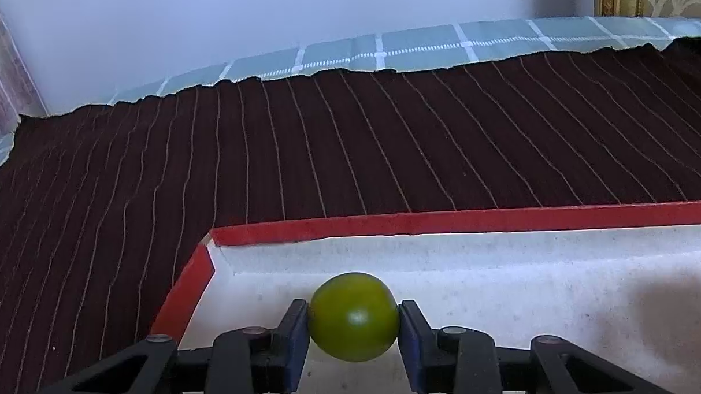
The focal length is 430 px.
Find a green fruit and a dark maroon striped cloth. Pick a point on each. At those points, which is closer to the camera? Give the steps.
Green fruit: at (352, 311), depth ~ 13.1 cm
Dark maroon striped cloth: at (83, 232), depth ~ 29.1 cm
Comparison: 13.1 < 29.1
Closer to the camera: green fruit
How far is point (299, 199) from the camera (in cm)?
27.3
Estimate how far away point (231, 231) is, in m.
0.207
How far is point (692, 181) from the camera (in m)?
0.216
